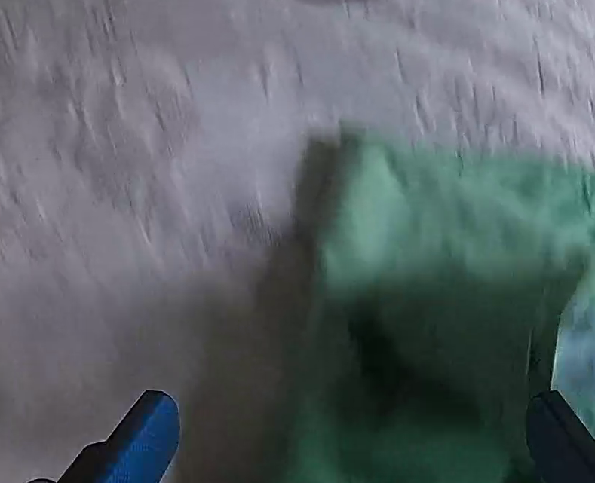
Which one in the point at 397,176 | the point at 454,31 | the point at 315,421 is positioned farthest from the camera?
the point at 454,31

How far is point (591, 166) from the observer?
238 millimetres

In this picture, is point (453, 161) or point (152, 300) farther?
point (453, 161)

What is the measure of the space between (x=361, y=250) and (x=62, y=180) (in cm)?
12.8

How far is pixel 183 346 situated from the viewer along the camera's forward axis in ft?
0.54

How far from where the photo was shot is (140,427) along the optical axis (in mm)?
91

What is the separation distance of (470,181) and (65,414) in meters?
0.20

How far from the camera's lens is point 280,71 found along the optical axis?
21.2cm

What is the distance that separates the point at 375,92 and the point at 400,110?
0.01 metres

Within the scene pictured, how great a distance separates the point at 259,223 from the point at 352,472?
103 millimetres

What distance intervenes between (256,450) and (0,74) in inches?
8.07

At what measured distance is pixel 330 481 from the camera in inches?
6.02

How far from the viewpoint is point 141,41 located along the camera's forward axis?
0.20 metres

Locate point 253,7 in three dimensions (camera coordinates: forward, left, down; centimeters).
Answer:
(22.3, 2.6, -12.3)

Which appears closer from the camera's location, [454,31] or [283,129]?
[283,129]

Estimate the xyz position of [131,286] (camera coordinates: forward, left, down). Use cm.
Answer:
(16.8, 6.3, 1.6)

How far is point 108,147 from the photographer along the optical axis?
0.18m

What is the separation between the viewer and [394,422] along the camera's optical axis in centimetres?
16.6

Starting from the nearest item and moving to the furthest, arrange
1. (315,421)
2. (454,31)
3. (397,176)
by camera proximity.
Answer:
(315,421)
(397,176)
(454,31)

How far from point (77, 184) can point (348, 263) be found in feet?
0.38

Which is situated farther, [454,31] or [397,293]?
[454,31]

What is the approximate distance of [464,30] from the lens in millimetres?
270

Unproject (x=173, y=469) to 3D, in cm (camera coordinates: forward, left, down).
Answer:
(15.2, 4.7, 8.3)
